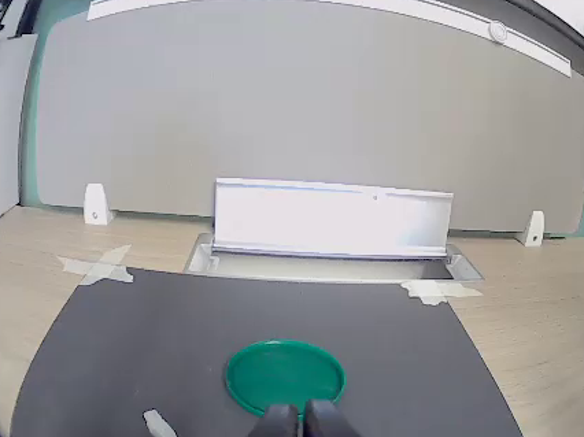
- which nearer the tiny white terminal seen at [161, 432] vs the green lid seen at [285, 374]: tiny white terminal
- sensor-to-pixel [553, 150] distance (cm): 48.8
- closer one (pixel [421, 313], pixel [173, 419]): pixel [173, 419]
